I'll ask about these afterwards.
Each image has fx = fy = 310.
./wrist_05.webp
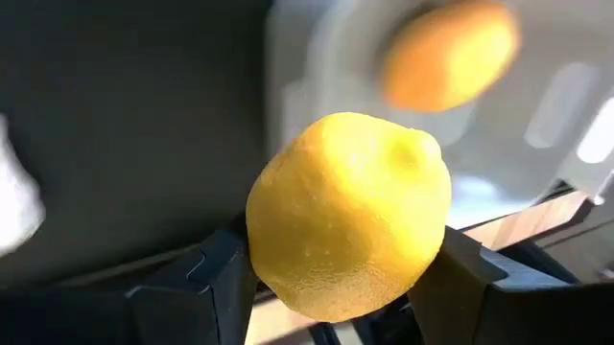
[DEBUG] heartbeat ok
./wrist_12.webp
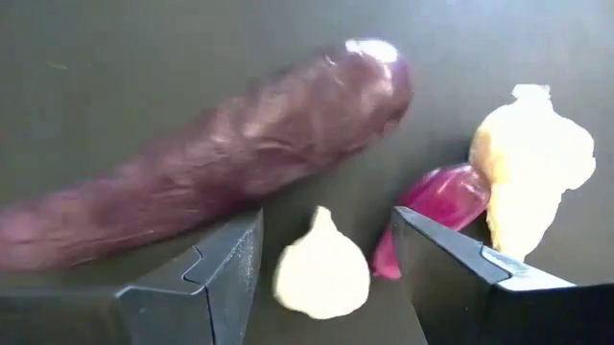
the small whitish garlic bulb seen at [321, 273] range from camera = 113 mm
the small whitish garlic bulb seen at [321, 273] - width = 35 mm
